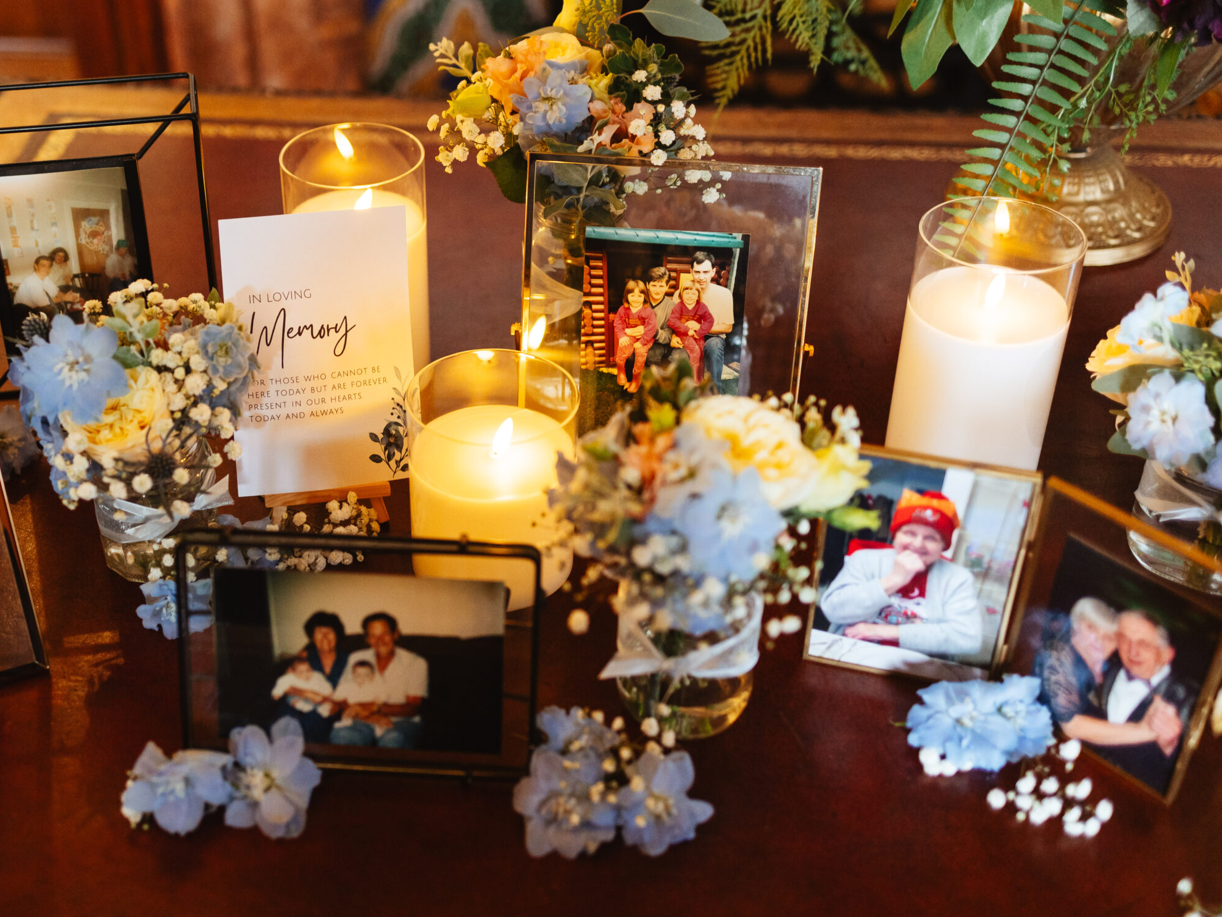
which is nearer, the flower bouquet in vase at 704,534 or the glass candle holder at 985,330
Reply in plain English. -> Pretty sure it's the flower bouquet in vase.
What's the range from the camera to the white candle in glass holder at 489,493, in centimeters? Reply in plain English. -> Its depth is about 87.7 cm.
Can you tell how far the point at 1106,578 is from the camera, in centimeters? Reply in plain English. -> Approximately 78.9 cm.
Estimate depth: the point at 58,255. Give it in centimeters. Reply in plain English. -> 100.8 cm, roughly.
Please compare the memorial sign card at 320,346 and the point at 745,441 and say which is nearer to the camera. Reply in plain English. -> I'd say the point at 745,441.
